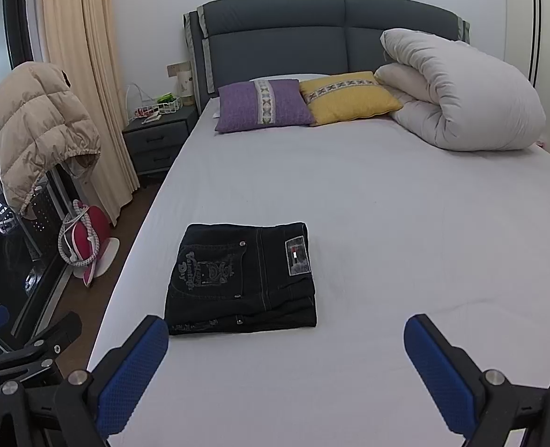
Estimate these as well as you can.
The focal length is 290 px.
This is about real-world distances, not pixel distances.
Q1. Can you estimate how far point (x=397, y=122) is from point (x=488, y=107)?
A1. approx. 46.9 cm

Q2. What's the camera depth reading for point (x=488, y=107)?
A2. approx. 81.8 cm

Q3. Let me check the distance from point (x=180, y=145) to point (x=412, y=66).
A3. approx. 150.5 cm

Q4. Determine the distance from point (x=358, y=155) to point (x=140, y=179).
A4. approx. 172.6 cm

